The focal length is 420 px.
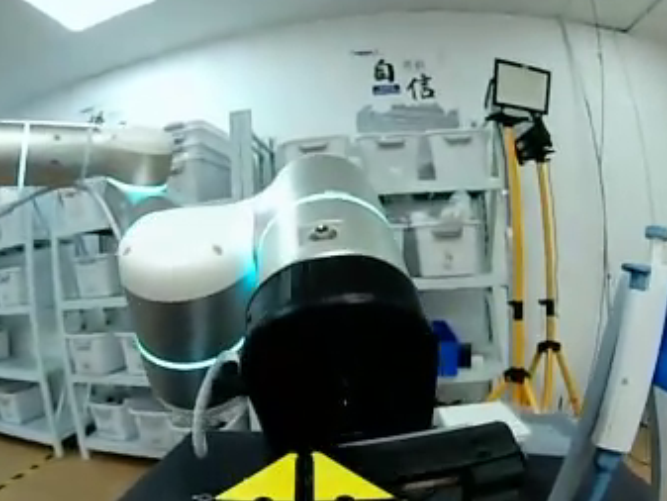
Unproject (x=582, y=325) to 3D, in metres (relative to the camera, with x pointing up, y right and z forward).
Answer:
(-0.401, 1.509, 2.165)

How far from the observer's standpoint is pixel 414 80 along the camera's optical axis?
92.10 inches

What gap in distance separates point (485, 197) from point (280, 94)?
1337mm

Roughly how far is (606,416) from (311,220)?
8.81 inches

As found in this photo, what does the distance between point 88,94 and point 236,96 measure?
124.1 centimetres

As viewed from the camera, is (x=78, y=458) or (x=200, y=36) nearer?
(x=78, y=458)

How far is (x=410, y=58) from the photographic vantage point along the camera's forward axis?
7.698 feet

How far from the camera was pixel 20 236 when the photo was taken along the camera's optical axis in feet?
6.89

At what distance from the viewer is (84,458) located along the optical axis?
194.2cm

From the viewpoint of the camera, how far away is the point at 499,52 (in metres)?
2.29

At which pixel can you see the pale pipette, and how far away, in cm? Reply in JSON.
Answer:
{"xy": [616, 381], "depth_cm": 20.6}

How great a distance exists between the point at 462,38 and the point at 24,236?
298.3 cm

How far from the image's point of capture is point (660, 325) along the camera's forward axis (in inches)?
7.69

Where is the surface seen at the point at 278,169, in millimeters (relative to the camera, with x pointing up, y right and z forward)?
(459, -304, 2303)

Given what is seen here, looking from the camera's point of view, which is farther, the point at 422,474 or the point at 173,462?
the point at 173,462

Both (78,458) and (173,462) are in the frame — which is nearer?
(173,462)

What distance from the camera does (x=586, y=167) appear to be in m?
2.20

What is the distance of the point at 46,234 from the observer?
2.14 metres
